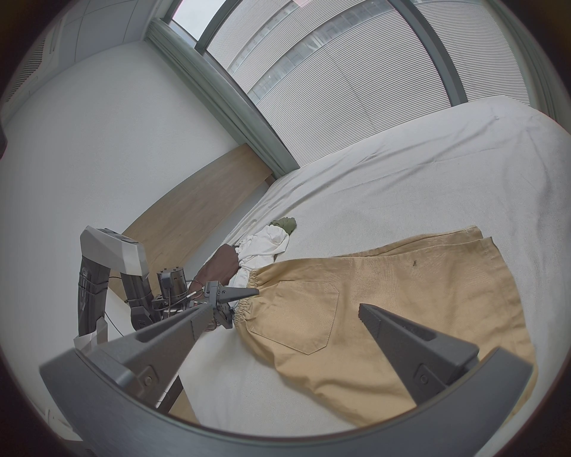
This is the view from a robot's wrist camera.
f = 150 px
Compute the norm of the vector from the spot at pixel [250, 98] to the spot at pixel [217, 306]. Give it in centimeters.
~157.0 cm
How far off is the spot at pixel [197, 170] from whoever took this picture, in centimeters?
~103.4 cm
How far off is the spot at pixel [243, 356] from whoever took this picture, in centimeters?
~25.9 cm
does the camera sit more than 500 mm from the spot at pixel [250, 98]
yes
